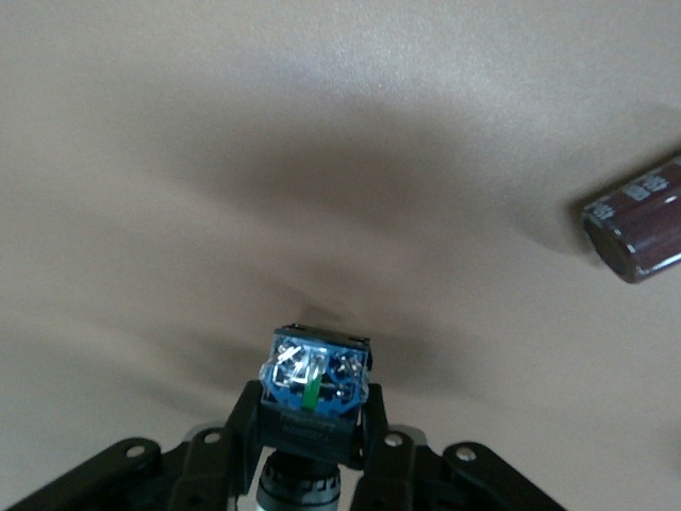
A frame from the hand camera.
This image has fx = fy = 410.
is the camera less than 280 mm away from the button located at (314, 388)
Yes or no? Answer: yes
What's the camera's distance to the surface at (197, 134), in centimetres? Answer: about 15.3 cm
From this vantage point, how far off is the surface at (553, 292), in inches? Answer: about 6.3 in
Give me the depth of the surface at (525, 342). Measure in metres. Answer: about 0.168 m
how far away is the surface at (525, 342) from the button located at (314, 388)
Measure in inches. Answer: about 3.5 in
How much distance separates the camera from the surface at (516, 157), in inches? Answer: about 5.7 in
